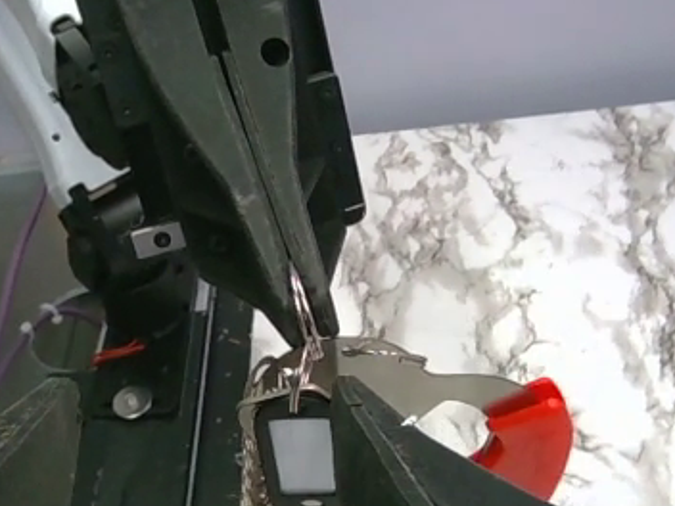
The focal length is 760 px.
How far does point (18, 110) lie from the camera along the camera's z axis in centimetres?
49.5

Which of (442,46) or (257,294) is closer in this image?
(257,294)

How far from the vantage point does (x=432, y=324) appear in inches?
23.16

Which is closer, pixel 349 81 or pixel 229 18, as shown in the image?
pixel 229 18

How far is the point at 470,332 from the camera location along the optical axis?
0.58m

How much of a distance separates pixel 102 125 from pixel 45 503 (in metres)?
0.27

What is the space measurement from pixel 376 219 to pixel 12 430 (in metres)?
0.59

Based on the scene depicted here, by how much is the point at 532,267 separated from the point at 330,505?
1.618 ft

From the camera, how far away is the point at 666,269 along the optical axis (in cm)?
61.4

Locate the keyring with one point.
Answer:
[532,420]

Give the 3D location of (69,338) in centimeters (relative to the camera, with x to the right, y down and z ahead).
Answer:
(-22.4, 7.1, 60.8)

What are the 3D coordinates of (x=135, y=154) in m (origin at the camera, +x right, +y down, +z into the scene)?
(-0.065, -0.032, 0.239)

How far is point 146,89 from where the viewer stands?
0.723 feet

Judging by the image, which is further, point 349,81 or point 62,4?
point 349,81

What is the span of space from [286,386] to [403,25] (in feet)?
2.12

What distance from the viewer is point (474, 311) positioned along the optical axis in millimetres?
596

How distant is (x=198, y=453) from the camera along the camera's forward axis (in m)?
0.52

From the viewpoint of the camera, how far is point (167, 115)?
0.22m

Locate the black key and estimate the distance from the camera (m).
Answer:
(298,459), 0.162 m
